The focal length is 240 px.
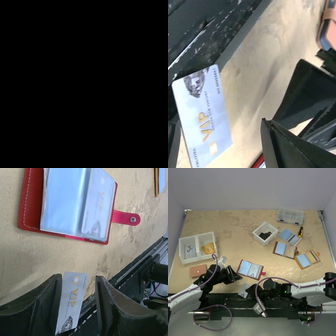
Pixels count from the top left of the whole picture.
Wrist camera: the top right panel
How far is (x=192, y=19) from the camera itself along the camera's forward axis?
19.5cm

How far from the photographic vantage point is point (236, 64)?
0.825 ft

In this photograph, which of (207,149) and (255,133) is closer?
(207,149)

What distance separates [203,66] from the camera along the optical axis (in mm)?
217

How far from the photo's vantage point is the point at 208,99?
0.220 m

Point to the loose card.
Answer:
(202, 118)

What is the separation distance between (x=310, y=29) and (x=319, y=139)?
0.230 meters

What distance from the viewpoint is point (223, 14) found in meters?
0.226

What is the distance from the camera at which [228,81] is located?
9.55 inches

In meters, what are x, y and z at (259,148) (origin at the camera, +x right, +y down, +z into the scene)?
(0.009, 0.076, 0.294)

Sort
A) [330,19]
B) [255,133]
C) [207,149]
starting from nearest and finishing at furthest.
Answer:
[207,149] → [255,133] → [330,19]

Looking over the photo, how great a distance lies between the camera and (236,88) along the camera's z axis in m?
0.253

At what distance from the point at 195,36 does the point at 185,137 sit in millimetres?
85

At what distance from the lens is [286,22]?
1.107ft

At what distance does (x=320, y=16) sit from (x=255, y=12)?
0.673ft

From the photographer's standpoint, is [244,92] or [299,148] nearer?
[299,148]

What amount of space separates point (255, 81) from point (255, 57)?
0.092 feet

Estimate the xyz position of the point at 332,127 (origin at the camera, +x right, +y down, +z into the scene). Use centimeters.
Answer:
(6.7, 3.7, 21.6)
